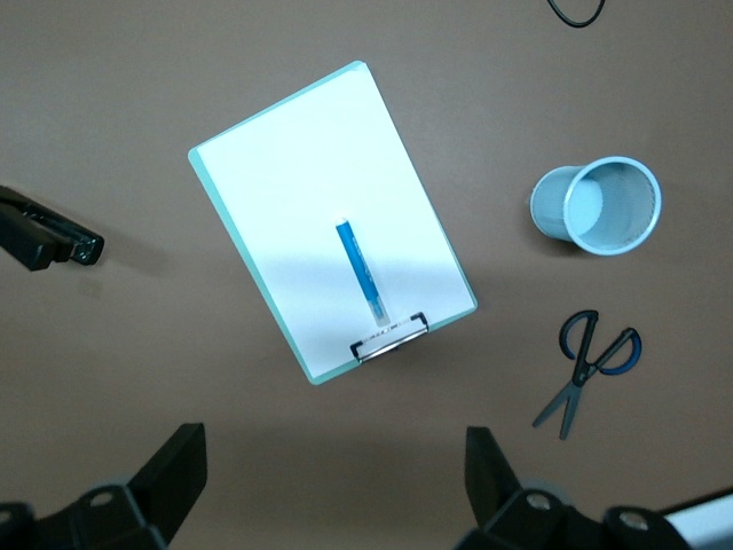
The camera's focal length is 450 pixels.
If the camera were rotated 180 degrees about its viewing axis, would the cup appear to the right of the gripper?
Answer:
no
Suppose the cup moved straight down the image without any sideways drift. Would it end up in the right half of the frame?
Answer:
yes
